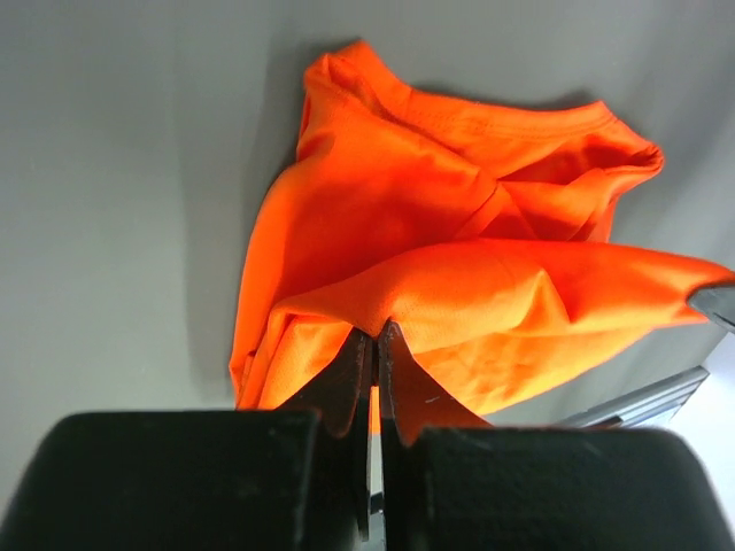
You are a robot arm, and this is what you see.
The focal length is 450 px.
If I drew a straight line from pixel (146,163) to pixel (603,167), how long would it be? Answer in millimetres. Digits only.
Answer:
231
between pixel (365,193) and pixel (146,163) which is further from camera
Answer:
pixel (365,193)
closer one? pixel (196,316) / pixel (603,167)
Answer:
pixel (196,316)
